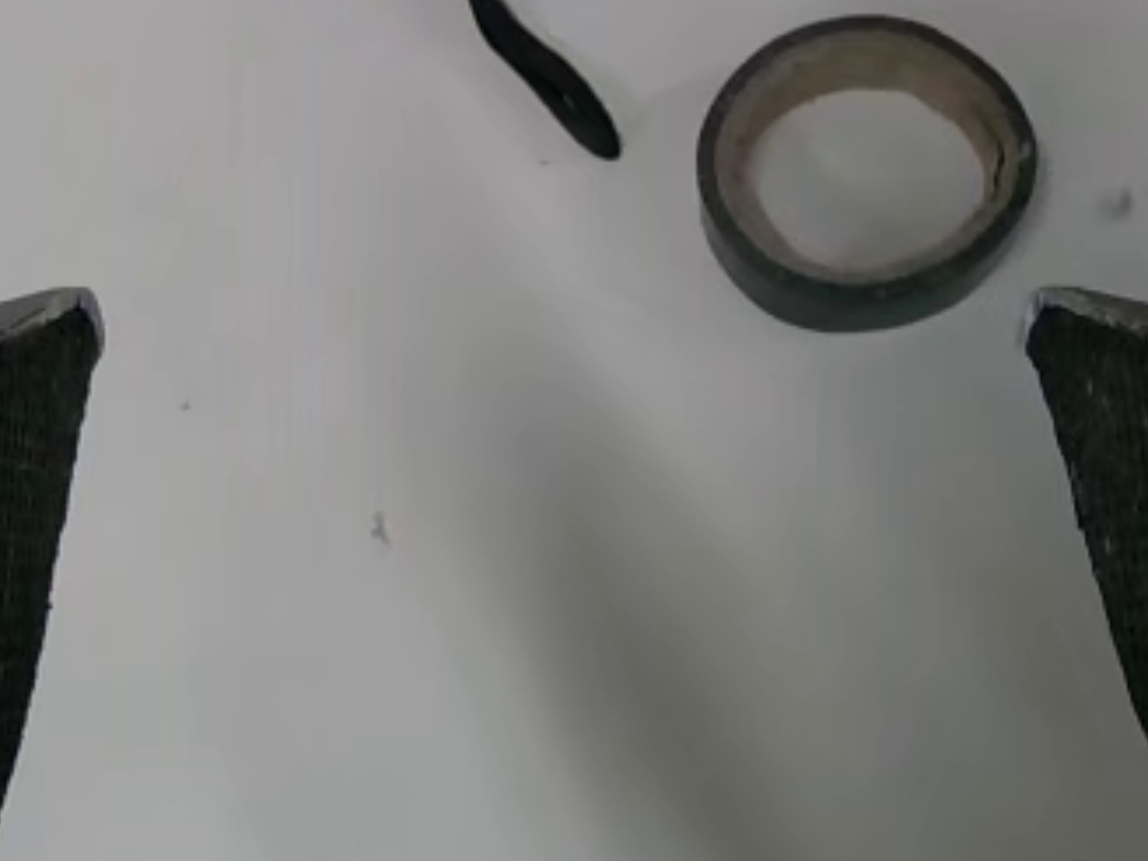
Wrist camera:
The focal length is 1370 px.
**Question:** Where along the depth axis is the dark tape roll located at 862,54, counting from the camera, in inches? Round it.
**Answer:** 7 in

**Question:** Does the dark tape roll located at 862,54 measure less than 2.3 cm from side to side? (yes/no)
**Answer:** no

